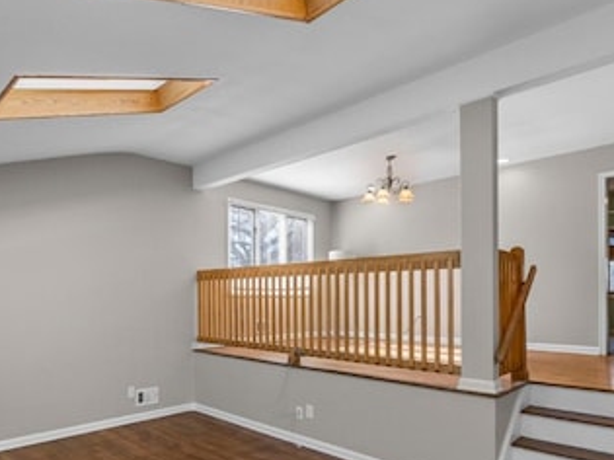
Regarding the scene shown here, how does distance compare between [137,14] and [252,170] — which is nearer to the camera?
[137,14]

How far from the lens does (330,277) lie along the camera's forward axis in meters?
4.43

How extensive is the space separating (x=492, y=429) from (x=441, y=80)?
234 cm

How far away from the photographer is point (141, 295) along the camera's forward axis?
5110mm

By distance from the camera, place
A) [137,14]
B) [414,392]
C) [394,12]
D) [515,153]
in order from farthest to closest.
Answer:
[515,153] → [414,392] → [394,12] → [137,14]

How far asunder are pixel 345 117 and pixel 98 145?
226 centimetres

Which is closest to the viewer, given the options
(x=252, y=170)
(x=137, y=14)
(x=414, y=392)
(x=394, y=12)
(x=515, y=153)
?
(x=137, y=14)

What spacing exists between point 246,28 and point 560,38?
5.89 ft

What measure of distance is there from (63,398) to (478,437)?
11.9 ft

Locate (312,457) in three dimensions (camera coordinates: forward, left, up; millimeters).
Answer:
(3907, -32, -1895)

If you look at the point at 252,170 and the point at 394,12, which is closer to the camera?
the point at 394,12

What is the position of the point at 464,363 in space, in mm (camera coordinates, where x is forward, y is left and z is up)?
(3424, -1043, -931)

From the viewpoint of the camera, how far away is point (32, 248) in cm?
434

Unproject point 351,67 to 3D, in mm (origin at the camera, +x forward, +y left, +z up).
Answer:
(3456, -253, 1028)

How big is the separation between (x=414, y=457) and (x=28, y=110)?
359cm

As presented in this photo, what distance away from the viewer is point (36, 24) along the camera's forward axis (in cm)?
214

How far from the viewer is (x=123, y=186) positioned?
16.8 ft

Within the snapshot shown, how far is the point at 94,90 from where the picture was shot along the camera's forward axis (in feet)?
11.8

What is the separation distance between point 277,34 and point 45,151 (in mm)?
2540

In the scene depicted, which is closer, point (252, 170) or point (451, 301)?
point (451, 301)

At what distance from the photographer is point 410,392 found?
355 centimetres

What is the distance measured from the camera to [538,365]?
190 inches

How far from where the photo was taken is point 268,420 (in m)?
4.54
